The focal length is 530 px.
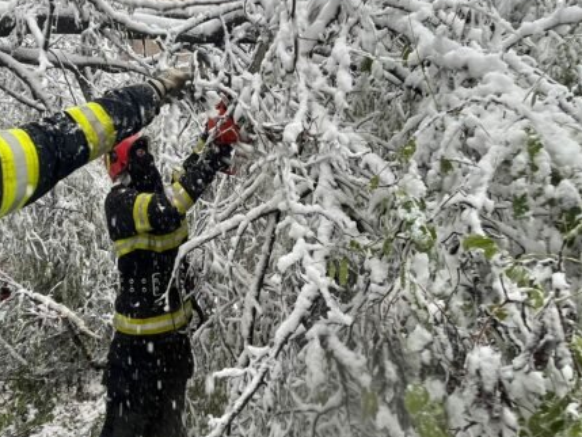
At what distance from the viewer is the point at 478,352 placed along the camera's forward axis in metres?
1.10

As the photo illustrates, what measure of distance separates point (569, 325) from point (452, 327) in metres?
0.31

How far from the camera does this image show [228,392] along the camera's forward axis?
7.47 feet

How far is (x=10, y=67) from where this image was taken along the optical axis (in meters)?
2.46

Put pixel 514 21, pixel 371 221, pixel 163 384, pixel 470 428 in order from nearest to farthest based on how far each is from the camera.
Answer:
pixel 470 428 < pixel 371 221 < pixel 514 21 < pixel 163 384

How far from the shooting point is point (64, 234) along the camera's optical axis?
5.04m

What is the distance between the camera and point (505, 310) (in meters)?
1.05

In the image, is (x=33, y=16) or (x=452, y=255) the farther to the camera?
(x=33, y=16)

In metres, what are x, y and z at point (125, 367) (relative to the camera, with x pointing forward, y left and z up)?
(2.84, 0.91, -0.80)

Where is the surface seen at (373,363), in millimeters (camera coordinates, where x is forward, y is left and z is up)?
(1591, -221, -402)

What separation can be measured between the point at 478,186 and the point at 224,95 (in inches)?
40.8

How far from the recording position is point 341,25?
1616mm

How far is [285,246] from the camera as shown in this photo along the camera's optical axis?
212cm

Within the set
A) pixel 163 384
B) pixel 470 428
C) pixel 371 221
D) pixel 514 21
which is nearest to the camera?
pixel 470 428

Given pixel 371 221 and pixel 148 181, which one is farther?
pixel 148 181

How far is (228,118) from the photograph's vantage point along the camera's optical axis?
204cm

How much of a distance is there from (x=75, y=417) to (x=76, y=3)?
3.39 meters

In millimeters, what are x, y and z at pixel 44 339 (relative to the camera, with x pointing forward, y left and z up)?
(4713, 2300, -1128)

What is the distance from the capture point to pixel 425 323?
1221 mm

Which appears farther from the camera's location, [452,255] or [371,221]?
[371,221]

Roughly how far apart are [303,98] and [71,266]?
4338 millimetres

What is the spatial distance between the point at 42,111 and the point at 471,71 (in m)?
2.09

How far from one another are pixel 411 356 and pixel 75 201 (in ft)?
14.8
